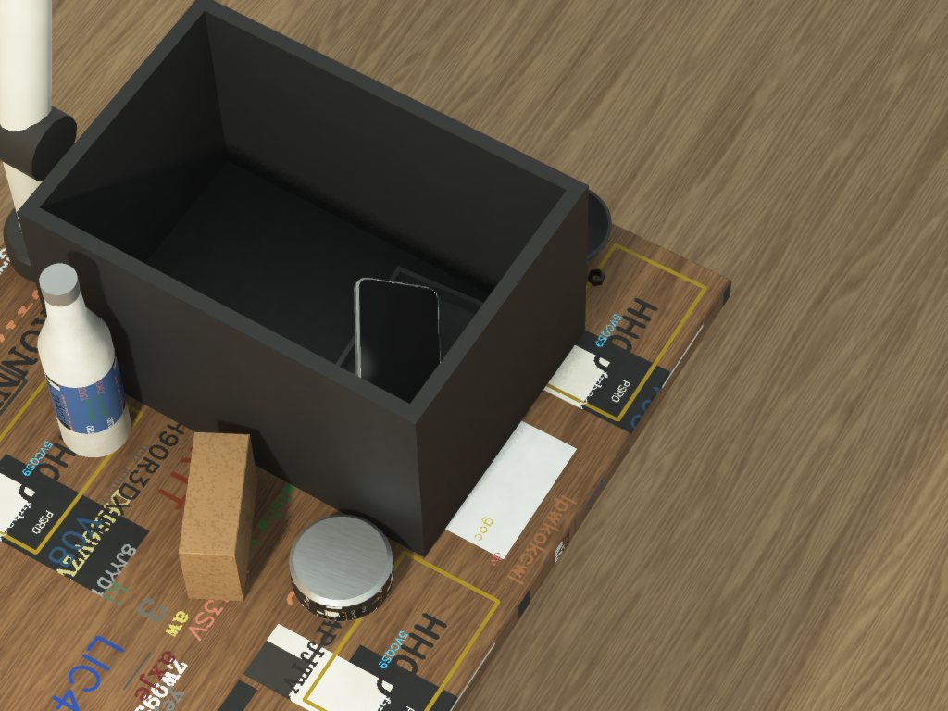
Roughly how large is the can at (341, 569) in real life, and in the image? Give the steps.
Actual size ≈ 8.9 cm
Endpoints: (336, 514), (346, 620)
Apparent size = √((346 − 336)² + (620 − 514)²) = 106 px
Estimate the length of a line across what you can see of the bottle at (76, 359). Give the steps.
Actual size ≈ 5.9 cm
Endpoints: (43, 368), (114, 351)
Apparent size = √((114 − 43)² + (368 − 351)²) = 73 px
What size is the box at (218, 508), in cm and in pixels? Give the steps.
Actual size ≈ 13.6 cm
Endpoints: (208, 598), (228, 434)
Apparent size = √((228 − 208)² + (598 − 434)²) = 165 px
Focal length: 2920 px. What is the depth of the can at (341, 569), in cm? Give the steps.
Depth = focal length × actual size ÷ apparent size = 2920 × 8.9 ÷ 106 = 245.2 cm
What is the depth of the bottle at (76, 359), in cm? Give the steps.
Depth = focal length × actual size ÷ apparent size = 2920 × 5.9 ÷ 73 = 236.0 cm
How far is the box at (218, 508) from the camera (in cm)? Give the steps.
Depth = focal length × actual size ÷ apparent size = 2920 × 13.6 ÷ 165 = 240.7 cm
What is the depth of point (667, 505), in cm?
340.1
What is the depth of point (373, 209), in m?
2.551
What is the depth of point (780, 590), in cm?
334.0
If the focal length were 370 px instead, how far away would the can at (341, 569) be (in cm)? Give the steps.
Depth = focal length × actual size ÷ apparent size = 370 × 8.9 ÷ 106 = 31.1 cm
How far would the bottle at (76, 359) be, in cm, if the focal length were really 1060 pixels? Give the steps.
Depth = focal length × actual size ÷ apparent size = 1060 × 5.9 ÷ 73 = 85.7 cm
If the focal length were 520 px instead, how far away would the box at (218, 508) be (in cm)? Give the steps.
Depth = focal length × actual size ÷ apparent size = 520 × 13.6 ÷ 165 = 42.9 cm
